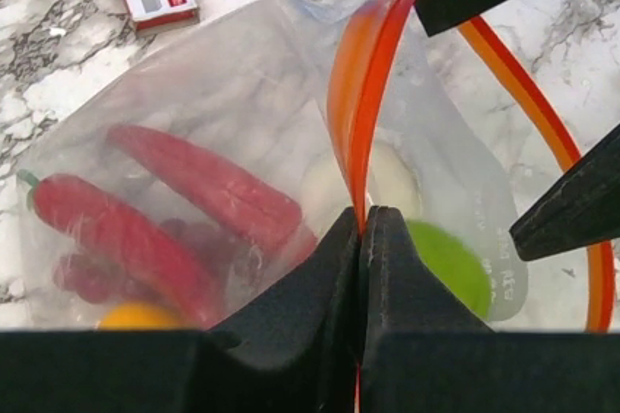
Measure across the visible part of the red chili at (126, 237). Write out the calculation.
Actual size ≈ 2.4 cm
Edge pixels: (112, 260), (142, 215)
Size in the image = √((142 − 112)² + (260 − 215)²) = 54 px
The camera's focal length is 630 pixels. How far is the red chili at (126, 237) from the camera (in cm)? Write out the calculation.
Distance = focal length × actual size ÷ size in the image = 630 × 2.4 ÷ 54 = 28.0 cm
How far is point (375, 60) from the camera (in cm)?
14.0
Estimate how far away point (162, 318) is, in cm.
26.8
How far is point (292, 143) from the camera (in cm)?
35.8
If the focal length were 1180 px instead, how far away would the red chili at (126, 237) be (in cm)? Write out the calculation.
Distance = focal length × actual size ÷ size in the image = 1180 × 2.4 ÷ 54 = 52.4 cm
